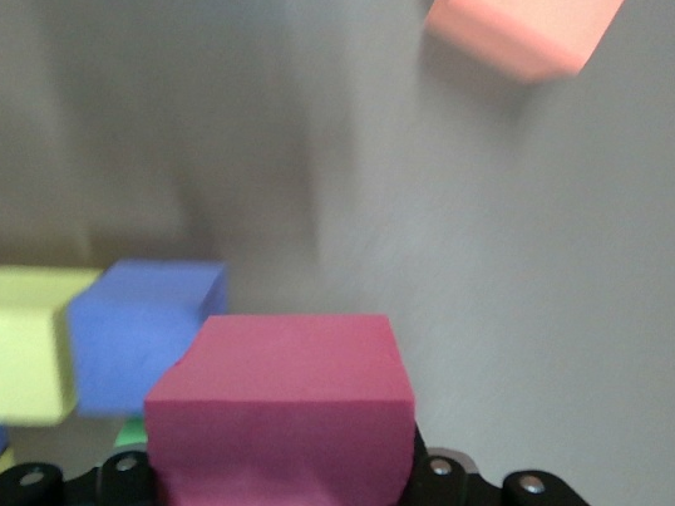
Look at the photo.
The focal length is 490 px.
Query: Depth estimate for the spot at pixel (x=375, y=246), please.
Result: about 0.276 metres
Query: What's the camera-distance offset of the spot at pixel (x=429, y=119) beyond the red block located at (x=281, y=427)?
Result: about 0.151 metres
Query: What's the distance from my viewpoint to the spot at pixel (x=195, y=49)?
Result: about 0.244 metres
